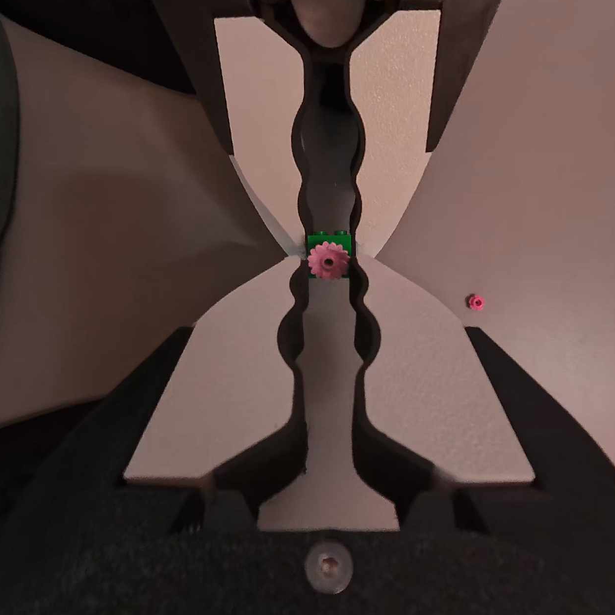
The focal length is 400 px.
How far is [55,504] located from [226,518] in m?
0.026

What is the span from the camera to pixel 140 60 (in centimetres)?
19.8

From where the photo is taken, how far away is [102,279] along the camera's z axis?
217 millimetres

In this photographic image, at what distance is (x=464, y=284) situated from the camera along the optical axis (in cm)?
19.6

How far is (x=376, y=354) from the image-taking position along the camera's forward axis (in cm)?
8.7

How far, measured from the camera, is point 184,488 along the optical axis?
65 mm

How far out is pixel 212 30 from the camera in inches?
4.56

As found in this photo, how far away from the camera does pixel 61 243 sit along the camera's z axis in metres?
0.219

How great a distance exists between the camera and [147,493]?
6.5cm

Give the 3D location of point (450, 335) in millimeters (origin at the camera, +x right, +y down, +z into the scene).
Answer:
(34, 6, 91)

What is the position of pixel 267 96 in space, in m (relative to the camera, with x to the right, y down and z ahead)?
(-0.012, -0.068, 0.124)

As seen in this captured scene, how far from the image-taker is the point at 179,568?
52 millimetres

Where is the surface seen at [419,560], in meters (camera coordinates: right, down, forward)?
(0.014, 0.031, 0.051)
